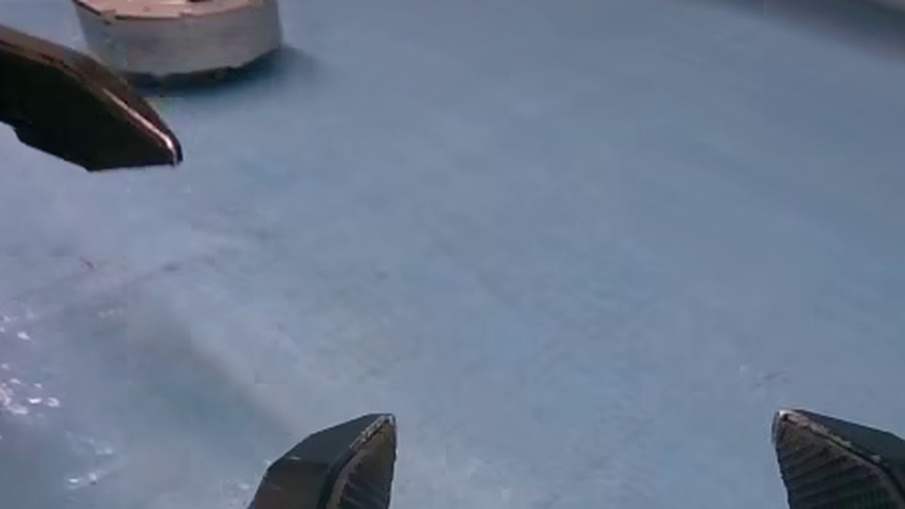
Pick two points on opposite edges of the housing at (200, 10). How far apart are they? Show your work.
True size ≈ 10.3 cm
Edges: (81, 25), (277, 2)
Size in the image = √((277 − 81)² + (25 − 2)²) = 197 px
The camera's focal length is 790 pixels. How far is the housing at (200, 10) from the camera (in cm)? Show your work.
Distance = focal length × true size / size in the image = 790 × 10.3 / 197 = 41.3 cm
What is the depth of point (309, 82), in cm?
46.8
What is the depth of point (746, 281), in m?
0.317
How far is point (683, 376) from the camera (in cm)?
27.2
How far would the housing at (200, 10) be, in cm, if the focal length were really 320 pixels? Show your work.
Distance = focal length × true size / size in the image = 320 × 10.3 / 197 = 16.7 cm
